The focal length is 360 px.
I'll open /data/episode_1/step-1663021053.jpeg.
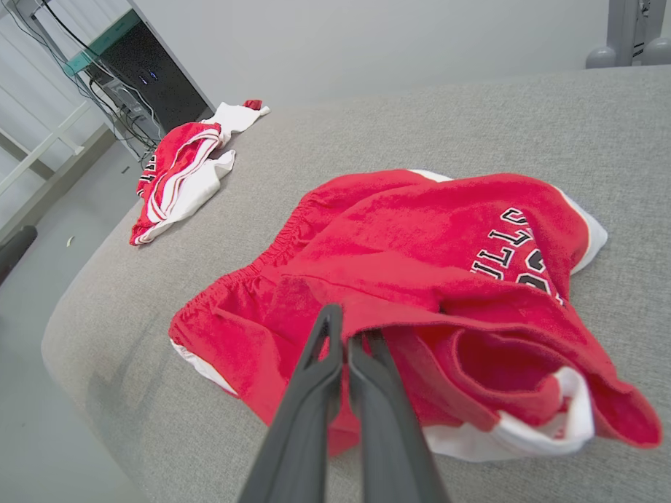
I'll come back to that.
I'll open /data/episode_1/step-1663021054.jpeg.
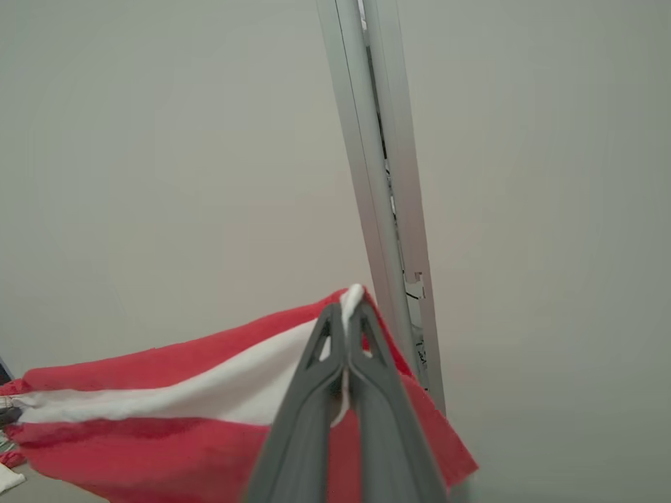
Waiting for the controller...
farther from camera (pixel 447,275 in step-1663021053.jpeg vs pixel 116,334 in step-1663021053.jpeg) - pixel 116,334 in step-1663021053.jpeg
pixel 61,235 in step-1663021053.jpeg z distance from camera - 1.911 m
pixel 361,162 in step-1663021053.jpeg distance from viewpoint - 0.351 m
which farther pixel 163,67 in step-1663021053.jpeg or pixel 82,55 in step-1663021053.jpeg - pixel 163,67 in step-1663021053.jpeg
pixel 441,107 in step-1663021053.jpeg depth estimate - 0.363 m
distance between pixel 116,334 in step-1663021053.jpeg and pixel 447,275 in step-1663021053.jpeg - 0.366 m
